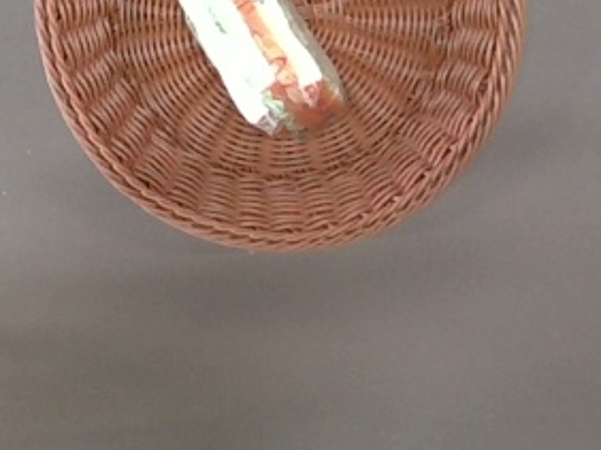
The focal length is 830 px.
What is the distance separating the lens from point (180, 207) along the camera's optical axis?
20.87 inches

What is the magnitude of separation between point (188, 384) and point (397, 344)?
159 mm

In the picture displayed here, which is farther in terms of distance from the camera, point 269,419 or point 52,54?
point 269,419

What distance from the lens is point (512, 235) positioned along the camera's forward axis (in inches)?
23.15

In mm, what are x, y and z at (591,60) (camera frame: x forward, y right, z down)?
(551, 195, -110)

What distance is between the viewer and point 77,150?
57.0cm

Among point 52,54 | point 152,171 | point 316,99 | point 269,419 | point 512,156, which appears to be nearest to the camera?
point 316,99

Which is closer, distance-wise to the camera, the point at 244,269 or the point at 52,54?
the point at 52,54

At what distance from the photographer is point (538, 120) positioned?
56.3 cm

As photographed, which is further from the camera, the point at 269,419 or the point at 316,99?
the point at 269,419

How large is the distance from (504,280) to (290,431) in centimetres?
19.8

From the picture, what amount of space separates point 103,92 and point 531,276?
325mm

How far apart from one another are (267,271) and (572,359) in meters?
0.237

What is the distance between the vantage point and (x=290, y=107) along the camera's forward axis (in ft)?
1.460

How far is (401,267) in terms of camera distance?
59.6 cm

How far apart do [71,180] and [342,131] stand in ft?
0.629

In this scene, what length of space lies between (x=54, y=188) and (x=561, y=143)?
354 millimetres

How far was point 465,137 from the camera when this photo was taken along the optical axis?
511 mm

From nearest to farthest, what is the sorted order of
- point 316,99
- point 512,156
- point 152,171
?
point 316,99
point 152,171
point 512,156

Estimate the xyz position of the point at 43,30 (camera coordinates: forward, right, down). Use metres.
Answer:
(0.492, -0.154, -0.116)

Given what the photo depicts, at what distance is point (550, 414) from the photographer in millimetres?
631

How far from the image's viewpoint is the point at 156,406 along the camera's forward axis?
63.0 centimetres

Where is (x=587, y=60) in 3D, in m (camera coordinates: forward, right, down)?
(0.551, 0.192, -0.110)
